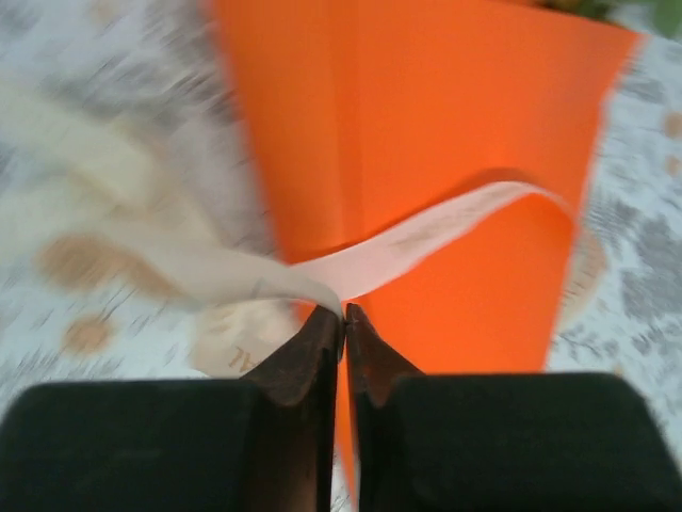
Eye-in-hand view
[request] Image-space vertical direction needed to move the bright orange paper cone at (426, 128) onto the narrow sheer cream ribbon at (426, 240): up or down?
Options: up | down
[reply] down
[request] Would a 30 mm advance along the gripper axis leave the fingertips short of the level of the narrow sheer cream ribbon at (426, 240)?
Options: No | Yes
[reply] Yes
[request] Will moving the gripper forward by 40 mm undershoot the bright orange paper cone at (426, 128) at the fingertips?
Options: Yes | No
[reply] Yes
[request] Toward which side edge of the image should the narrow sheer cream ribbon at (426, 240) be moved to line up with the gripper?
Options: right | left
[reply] left
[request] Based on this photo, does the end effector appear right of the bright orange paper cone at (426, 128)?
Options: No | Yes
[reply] No
